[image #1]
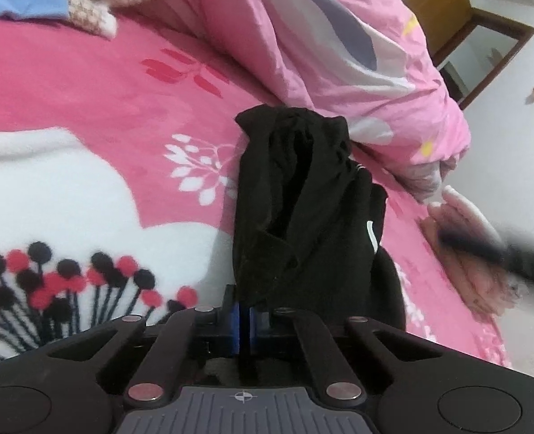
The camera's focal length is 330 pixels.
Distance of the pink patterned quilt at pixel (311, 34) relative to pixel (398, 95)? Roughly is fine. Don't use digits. Twenty centimetres
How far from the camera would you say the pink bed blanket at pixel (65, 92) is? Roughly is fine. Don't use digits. Seventeen centimetres
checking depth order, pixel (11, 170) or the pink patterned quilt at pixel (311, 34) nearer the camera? Pixel (11, 170)
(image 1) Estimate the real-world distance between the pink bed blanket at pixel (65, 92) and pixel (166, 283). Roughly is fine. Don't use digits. Fourteen centimetres
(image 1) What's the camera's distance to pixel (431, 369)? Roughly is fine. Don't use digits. Seven centimetres
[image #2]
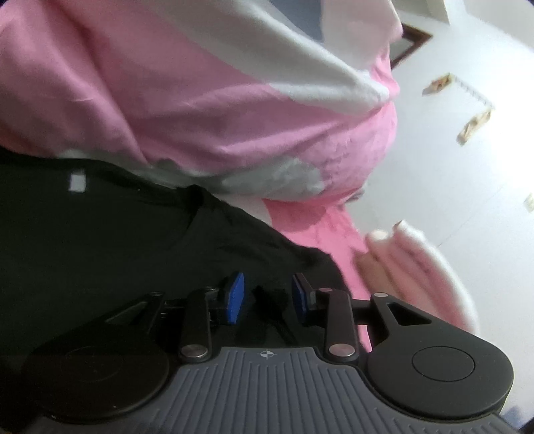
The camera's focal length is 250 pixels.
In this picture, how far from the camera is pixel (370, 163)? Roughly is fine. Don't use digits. Twenty-four centimetres
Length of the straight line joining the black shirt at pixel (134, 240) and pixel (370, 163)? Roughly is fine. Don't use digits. Twenty-three centimetres
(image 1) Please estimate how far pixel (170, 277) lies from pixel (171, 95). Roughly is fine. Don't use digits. Twenty centimetres
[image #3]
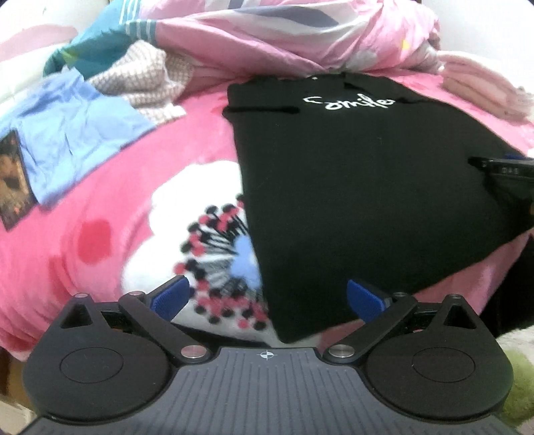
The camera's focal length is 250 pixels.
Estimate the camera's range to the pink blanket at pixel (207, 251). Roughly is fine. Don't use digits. Eighteen centimetres
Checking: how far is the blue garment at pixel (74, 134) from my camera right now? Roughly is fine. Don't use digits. Twenty-nine centimetres
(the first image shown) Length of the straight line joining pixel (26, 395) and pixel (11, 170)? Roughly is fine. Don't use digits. Ten centimetres
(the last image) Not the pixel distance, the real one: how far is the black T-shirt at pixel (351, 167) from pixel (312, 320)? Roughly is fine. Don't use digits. Fourteen centimetres
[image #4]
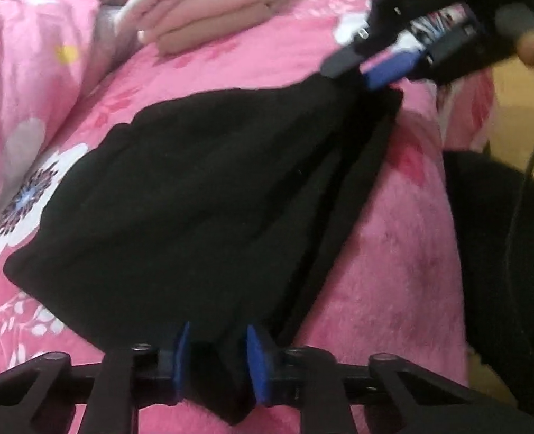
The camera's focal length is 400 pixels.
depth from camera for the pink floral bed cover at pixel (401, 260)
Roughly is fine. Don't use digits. Twenty centimetres
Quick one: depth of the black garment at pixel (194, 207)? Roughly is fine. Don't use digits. Twenty-two centimetres
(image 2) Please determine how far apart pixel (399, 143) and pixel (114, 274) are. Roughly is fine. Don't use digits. One hundred forty-nine centimetres
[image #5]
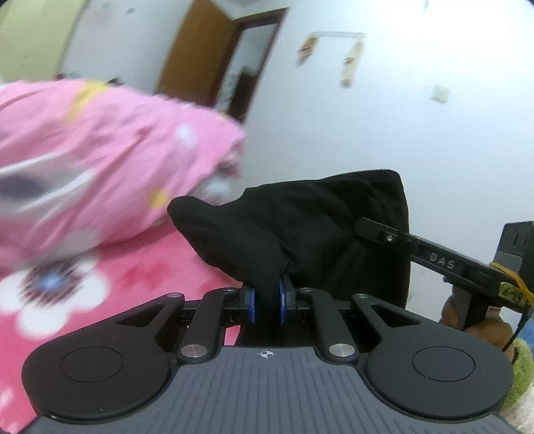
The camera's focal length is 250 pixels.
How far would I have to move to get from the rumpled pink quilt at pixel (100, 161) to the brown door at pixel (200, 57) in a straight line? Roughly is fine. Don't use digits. One hundred ninety-six centimetres
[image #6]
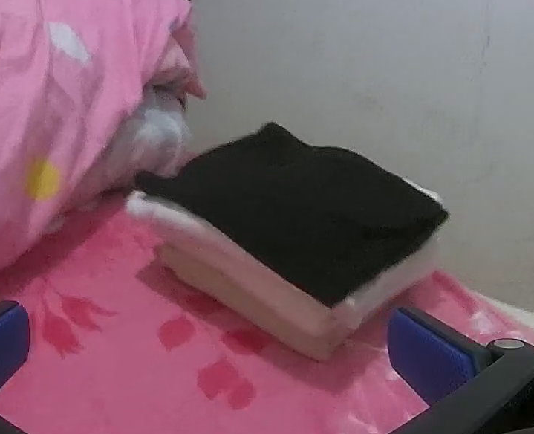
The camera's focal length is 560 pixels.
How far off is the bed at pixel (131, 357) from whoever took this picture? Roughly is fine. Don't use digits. Forty-nine centimetres
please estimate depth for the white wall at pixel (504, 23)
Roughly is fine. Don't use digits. One hundred twelve centimetres
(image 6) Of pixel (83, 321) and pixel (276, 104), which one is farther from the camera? Pixel (276, 104)
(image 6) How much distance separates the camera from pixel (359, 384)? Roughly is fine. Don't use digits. Forty-nine centimetres
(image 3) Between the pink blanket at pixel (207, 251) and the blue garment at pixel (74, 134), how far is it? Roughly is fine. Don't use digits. Thirty-two centimetres
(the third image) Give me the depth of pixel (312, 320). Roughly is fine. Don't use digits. Seventeen centimetres
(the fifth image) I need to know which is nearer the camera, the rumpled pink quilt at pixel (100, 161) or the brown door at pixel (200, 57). The rumpled pink quilt
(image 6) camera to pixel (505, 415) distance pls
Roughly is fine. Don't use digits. Eight centimetres
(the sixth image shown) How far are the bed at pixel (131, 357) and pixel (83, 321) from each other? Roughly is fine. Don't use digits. Seven centimetres
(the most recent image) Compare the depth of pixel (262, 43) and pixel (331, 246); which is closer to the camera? Pixel (331, 246)
